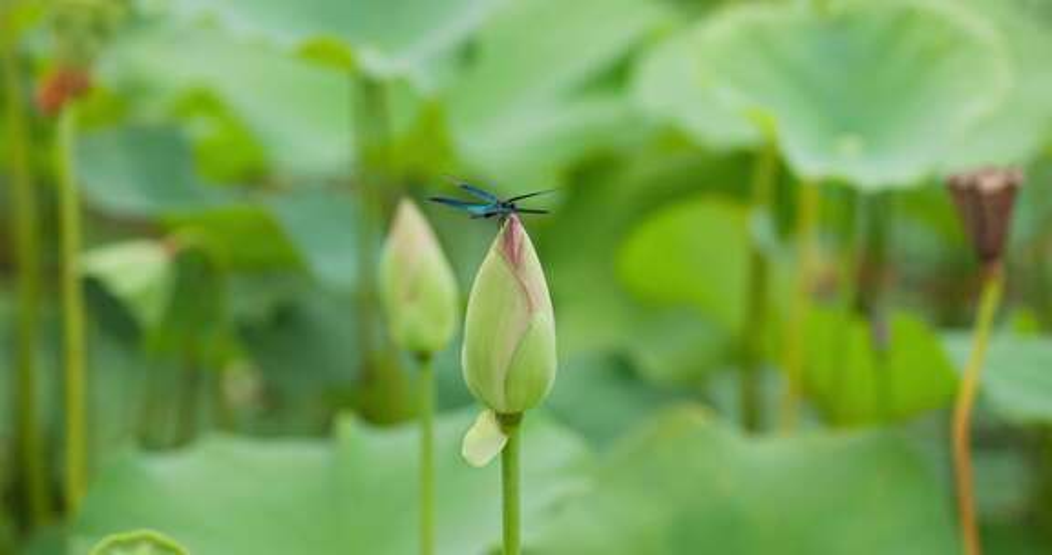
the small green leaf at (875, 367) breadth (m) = 0.12
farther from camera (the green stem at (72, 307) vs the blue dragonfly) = green stem
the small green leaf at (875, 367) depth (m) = 1.83
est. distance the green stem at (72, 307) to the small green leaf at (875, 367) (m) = 0.63
